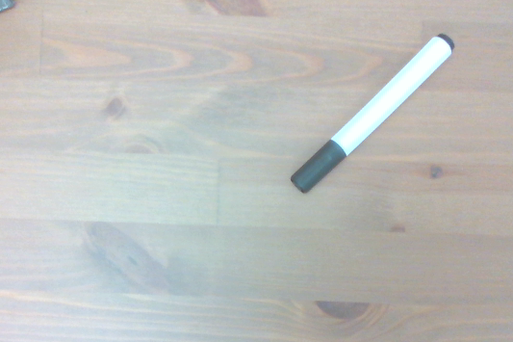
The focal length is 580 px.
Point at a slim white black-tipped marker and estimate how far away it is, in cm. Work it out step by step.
Position in the image: (435, 52)
Edges: (297, 187), (449, 38)
Apparent size = sqrt((449 - 297)^2 + (187 - 38)^2) = 213 px
True size: about 13.7 cm
Distance from the camera = focal length * true size / apparent size = 580 * 13.7 / 213 = 37.3 cm
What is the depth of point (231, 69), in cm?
39.4
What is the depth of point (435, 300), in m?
0.385
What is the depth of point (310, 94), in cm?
39.3
